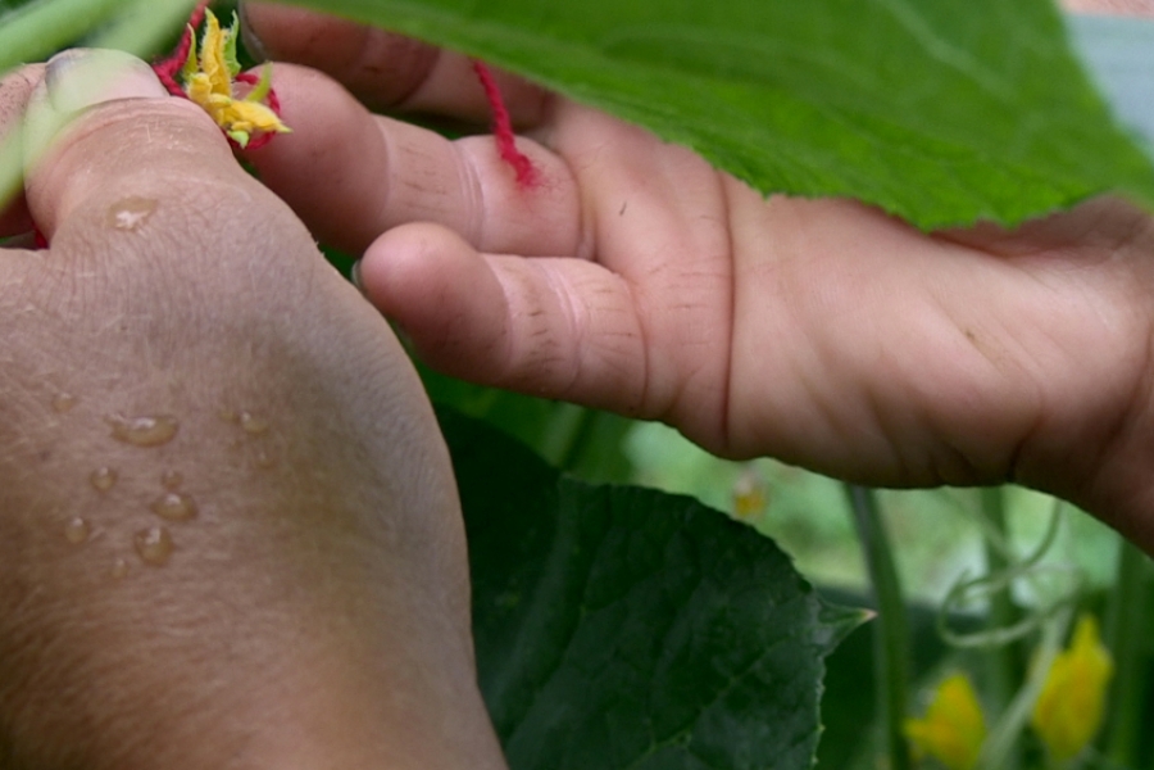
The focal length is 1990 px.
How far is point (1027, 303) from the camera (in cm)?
31.0
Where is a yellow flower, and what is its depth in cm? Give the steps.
Position in the image: (219, 86)
Edges: (205, 13), (254, 131)
Size in the image = sqrt((254 - 205)^2 + (131 - 13)^2) = 128 px
True size ≈ 1.8 cm
Depth = focal length * true size / size in the image = 1990 * 1.8 / 128 = 28.0 cm
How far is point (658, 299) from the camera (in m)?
0.330
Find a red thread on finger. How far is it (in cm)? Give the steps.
Position in the image: (505, 130)
Edges: (475, 59), (528, 186)
Size in the image = sqrt((528 - 475)^2 + (186 - 59)^2) = 138 px
True size ≈ 2.3 cm
Depth = focal length * true size / size in the image = 1990 * 2.3 / 138 = 33.2 cm
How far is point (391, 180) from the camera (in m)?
0.322
